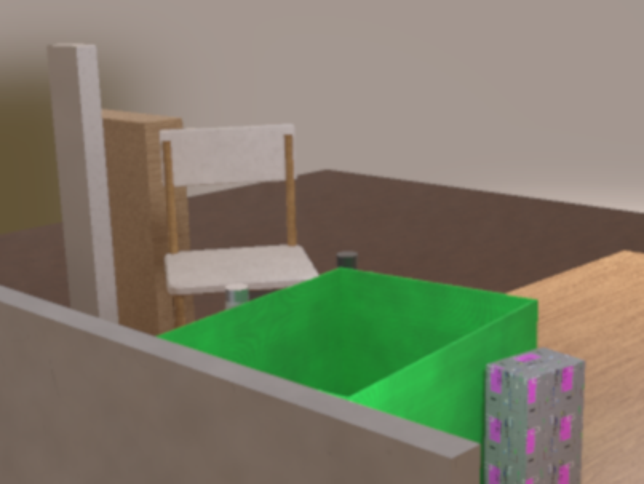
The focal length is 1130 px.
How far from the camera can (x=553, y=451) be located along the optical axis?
125.0cm

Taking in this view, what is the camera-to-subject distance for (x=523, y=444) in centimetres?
122.4

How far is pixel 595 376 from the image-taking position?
1.737m

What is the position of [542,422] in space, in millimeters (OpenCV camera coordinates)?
(242, 198, 1230)

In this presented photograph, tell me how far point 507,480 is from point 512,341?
17.1 cm

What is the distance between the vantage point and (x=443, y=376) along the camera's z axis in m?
1.212

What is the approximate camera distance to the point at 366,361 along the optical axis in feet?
5.108

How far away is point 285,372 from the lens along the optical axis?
1476mm

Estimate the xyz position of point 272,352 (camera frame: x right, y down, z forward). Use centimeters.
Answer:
(-6.4, 14.3, 144.9)

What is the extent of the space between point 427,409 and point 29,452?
0.545 m

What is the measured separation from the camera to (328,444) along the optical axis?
530 millimetres

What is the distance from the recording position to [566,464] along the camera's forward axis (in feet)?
4.160

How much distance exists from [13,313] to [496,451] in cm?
69.4
